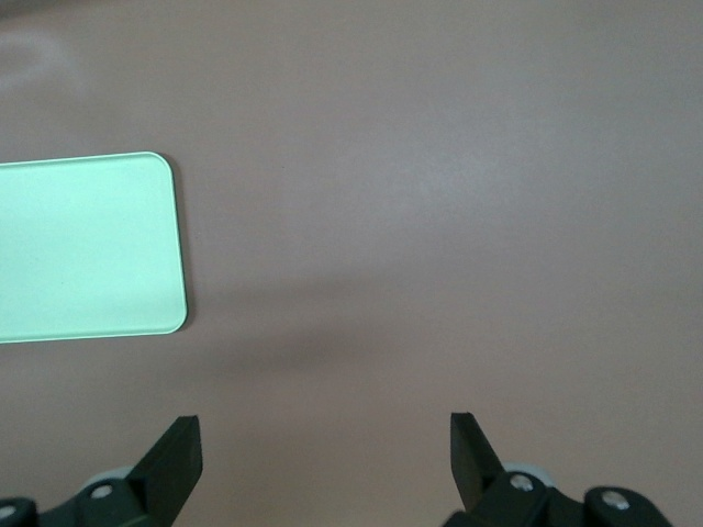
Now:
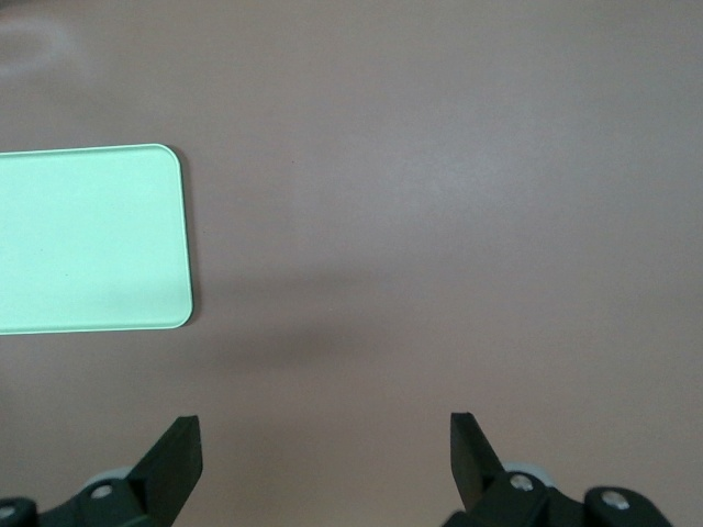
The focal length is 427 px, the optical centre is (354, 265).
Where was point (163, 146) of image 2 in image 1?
[154, 154]
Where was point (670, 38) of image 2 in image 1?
[651, 38]
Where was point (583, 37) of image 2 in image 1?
[566, 39]
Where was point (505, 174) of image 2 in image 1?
[493, 174]
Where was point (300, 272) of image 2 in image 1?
[292, 276]
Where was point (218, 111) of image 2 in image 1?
[208, 118]
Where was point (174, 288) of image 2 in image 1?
[168, 293]
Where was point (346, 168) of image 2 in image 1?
[336, 172]
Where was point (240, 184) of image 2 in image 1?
[231, 190]
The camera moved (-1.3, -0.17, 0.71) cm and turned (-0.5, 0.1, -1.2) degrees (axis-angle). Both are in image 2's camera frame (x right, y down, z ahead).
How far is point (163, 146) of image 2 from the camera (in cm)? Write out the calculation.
Same point in image 1: (154, 154)
Lens distortion: small
Without the rotation = (154, 154) rotated by (0.5, -0.1, 1.2) degrees = (155, 146)
Disparity in x = 155 - 163 = -8 px, too small to triangulate
Depth ~ 59.6 cm
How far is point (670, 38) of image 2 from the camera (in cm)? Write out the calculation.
Same point in image 1: (651, 38)
Lens distortion: small
Without the rotation = (651, 38) rotated by (0.5, -0.1, 1.2) degrees = (656, 40)
Disparity in x = 656 - 670 = -14 px
Pixels from centre = 656 - 354 = 302 px
Depth = (focal length * move right - pixels from centre * move ahead) / disparity = (427 * (-1.3) - 302 * 0.71) / (-14) = (-555.1 - 214.42) / (-14) = -769.52 / (-14) = 55.0 cm
